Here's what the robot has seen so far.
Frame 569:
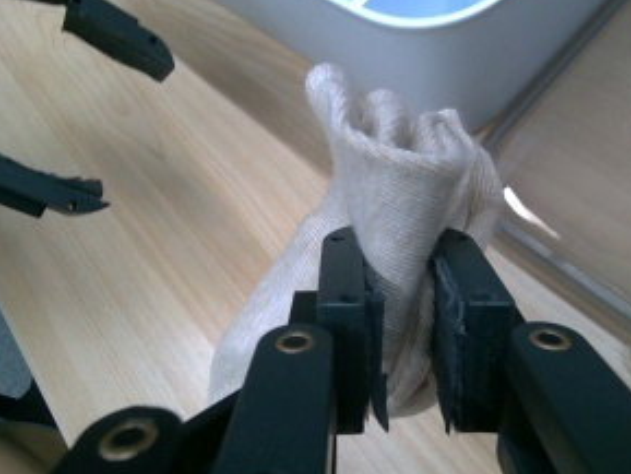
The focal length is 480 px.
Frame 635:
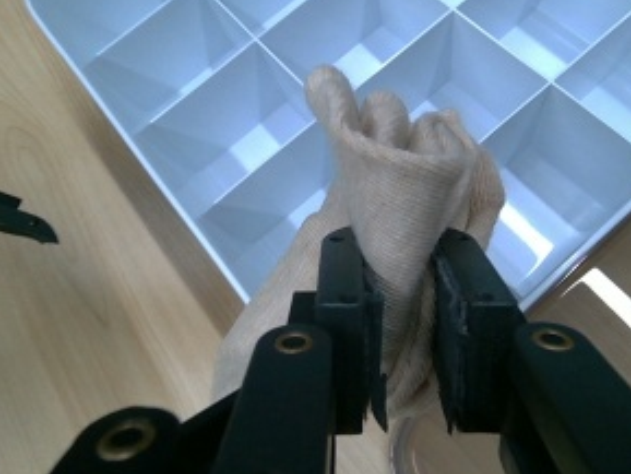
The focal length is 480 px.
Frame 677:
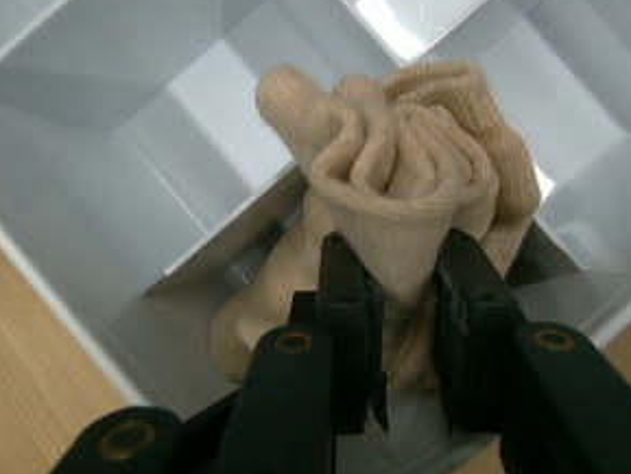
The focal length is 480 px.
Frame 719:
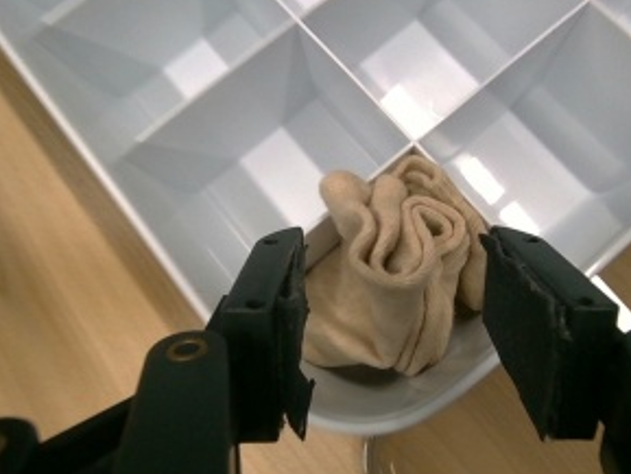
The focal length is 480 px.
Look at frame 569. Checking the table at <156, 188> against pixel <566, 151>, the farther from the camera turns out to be the table at <156, 188>.
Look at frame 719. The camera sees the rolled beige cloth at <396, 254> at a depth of 130 millimetres.
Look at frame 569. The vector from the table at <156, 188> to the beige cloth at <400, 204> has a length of 227 millimetres.
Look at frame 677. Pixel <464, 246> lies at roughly 83 millimetres from the camera.
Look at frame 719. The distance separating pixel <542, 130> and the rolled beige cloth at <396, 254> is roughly 116 millimetres.
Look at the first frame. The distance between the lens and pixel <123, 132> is 300 millimetres.
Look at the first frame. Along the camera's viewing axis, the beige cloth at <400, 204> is 72 millimetres out.
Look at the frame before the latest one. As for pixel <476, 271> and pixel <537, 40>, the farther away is pixel <537, 40>.
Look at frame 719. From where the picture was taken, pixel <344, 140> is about 211 millimetres away.
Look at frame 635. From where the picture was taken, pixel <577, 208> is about 231 millimetres away.
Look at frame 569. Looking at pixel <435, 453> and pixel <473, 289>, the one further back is pixel <435, 453>.
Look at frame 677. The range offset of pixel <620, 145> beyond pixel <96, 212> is 28 millimetres.
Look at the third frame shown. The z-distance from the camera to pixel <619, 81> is 148 millimetres.
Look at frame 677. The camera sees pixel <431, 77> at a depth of 83 millimetres.
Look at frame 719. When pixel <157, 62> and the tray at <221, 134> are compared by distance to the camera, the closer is the tray at <221, 134>.
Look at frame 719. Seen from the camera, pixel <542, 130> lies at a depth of 199 millimetres.
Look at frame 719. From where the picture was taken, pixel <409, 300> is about 127 millimetres away.
